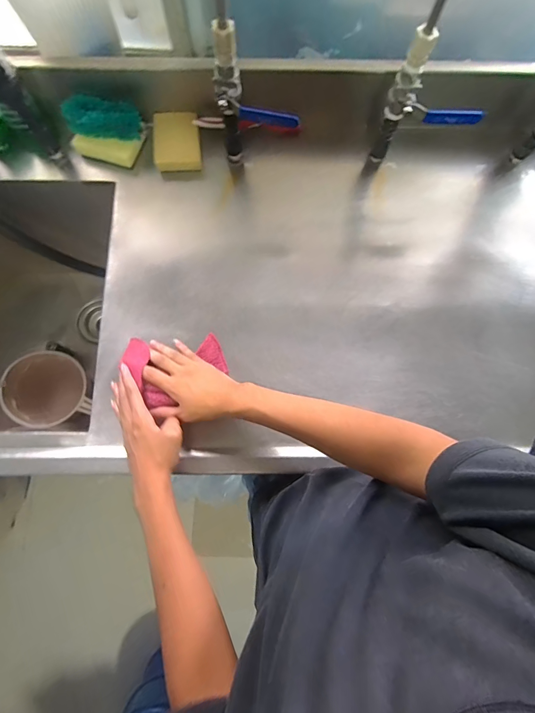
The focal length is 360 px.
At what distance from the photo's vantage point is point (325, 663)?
219 mm

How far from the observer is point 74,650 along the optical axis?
1.221m

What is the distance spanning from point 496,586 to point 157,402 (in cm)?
41.9

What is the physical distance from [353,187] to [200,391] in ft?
1.552

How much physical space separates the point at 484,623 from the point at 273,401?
0.290m

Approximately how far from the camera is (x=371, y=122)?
0.627 metres

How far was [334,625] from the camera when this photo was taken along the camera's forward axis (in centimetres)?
24.4

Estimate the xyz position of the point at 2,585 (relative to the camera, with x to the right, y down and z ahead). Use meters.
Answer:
(-0.883, 0.763, 1.187)

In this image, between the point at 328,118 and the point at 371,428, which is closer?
the point at 371,428

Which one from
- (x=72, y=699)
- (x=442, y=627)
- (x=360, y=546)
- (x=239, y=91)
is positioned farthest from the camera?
(x=72, y=699)

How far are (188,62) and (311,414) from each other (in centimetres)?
60.2

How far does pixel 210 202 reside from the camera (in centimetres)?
62.2

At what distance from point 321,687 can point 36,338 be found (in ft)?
3.648

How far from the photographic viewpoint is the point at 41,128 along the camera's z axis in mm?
554

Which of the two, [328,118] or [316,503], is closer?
[316,503]

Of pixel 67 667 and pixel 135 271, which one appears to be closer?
pixel 135 271

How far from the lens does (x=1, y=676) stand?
1.159 m

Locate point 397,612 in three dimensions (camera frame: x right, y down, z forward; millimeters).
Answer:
(83, 164, 229)

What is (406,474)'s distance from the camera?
13.84 inches

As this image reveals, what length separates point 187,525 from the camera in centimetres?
123.7

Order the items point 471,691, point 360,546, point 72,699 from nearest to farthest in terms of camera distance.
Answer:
point 471,691
point 360,546
point 72,699

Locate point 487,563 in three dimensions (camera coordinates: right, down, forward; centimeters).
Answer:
(14.0, 13.2, 22.7)

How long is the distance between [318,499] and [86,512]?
1.246m
